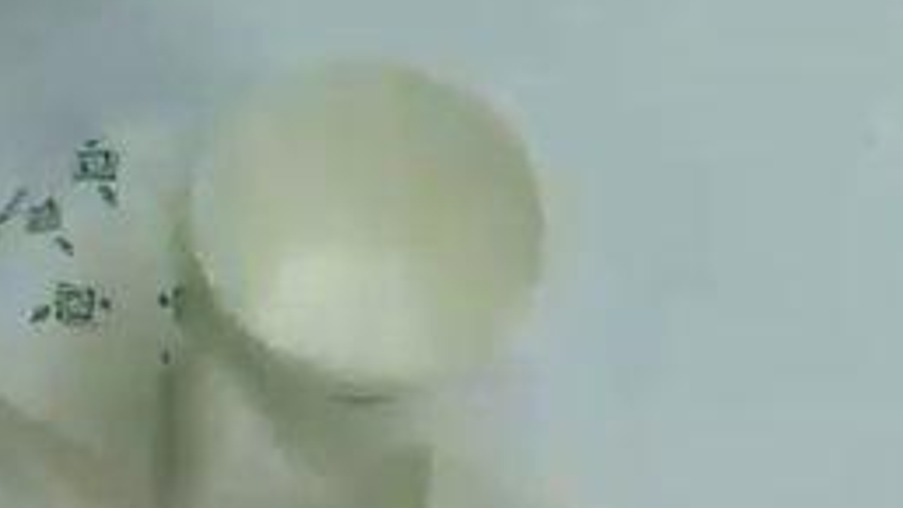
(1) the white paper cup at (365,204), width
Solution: About 2.9 inches, judging by the image.
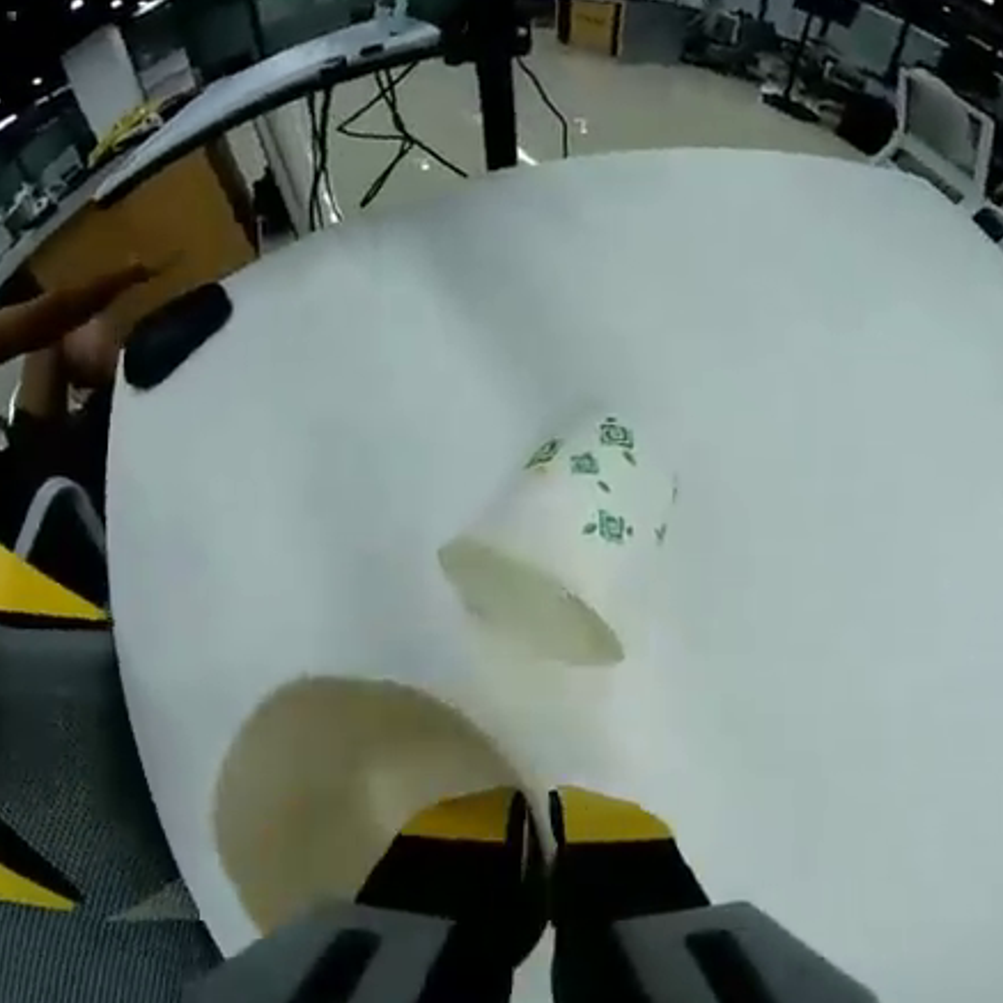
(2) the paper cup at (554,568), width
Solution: About 2.2 inches, judging by the image.
